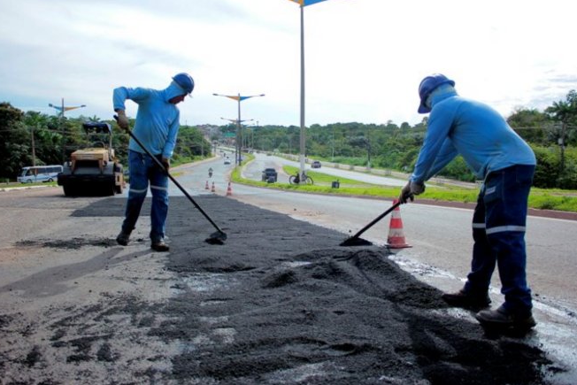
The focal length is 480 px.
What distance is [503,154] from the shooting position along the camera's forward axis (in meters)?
2.93

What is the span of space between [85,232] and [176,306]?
4.12 meters

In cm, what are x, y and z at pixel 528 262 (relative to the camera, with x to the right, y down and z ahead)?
(256, 74, 507)

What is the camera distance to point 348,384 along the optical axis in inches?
80.2

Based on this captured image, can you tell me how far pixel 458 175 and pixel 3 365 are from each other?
2591 inches

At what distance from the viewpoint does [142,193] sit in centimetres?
538

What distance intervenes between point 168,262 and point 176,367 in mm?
2419

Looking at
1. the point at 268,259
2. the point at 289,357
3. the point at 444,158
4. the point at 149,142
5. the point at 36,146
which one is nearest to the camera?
the point at 289,357

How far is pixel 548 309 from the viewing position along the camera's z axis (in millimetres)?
3309

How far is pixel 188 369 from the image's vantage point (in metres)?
2.18

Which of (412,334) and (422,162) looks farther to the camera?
(422,162)

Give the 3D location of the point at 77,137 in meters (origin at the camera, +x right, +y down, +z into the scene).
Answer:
(-25.22, -6.55, 56.79)

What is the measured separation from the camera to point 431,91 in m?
3.34

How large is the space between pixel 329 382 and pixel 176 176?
5616 centimetres

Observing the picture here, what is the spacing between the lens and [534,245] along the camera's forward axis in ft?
20.1

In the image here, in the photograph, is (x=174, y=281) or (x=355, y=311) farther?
(x=174, y=281)

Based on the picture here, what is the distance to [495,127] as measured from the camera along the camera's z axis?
3008 mm

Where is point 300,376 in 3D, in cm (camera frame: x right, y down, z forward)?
(5, 82, 211)

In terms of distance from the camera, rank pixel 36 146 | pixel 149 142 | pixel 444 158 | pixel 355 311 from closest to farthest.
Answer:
pixel 355 311
pixel 444 158
pixel 149 142
pixel 36 146

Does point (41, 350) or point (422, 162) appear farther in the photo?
point (422, 162)

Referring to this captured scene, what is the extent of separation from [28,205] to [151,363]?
11300mm

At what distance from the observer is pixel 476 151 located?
309 centimetres

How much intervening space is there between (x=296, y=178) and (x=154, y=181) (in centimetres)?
2462
